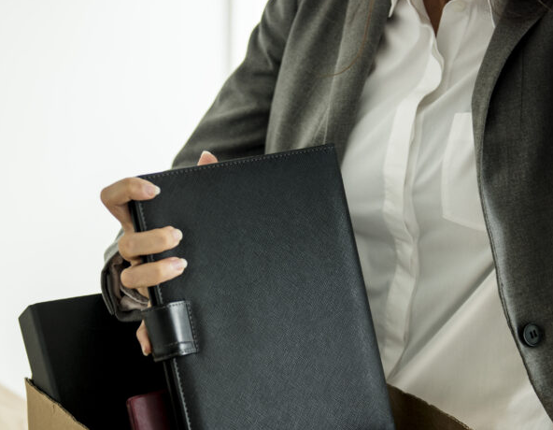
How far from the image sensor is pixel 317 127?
1127 mm

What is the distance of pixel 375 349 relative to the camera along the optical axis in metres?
0.88

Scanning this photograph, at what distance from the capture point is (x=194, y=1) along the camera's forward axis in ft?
8.96

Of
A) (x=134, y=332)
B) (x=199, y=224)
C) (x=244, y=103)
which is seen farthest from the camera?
(x=244, y=103)

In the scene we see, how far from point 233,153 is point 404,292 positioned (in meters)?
0.31

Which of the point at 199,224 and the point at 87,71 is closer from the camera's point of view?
the point at 199,224

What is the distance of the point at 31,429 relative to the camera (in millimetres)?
865

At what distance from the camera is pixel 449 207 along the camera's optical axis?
41.0 inches

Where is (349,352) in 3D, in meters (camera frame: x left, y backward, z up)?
(-0.07, -0.86, -0.13)

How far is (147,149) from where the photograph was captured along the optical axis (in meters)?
2.72

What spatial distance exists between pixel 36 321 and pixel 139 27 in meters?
1.78

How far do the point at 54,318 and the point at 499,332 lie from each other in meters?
0.49

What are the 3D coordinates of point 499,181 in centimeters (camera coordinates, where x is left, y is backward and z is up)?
(-23, -93, 3)

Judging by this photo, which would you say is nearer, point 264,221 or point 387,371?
point 264,221

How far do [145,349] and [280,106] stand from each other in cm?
42

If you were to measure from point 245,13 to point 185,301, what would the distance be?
2089 millimetres

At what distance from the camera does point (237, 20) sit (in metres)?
2.79

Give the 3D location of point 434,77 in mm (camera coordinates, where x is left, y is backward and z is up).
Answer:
(-180, -1055, 157)

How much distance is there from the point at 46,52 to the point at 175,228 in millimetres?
1767

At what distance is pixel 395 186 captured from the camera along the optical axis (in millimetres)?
1061

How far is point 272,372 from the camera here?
825 millimetres

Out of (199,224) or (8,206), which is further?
(8,206)

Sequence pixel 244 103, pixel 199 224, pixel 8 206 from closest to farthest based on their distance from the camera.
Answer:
pixel 199 224 → pixel 244 103 → pixel 8 206
